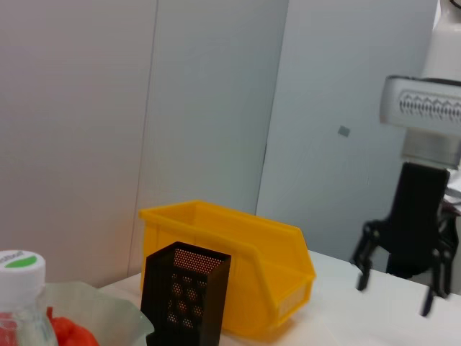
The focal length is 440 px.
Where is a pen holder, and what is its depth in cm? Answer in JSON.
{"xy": [184, 295], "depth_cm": 44.5}
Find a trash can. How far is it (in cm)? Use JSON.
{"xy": [238, 267], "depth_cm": 52.3}
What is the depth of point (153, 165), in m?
0.68
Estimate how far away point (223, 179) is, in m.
0.89
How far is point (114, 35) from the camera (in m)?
0.56
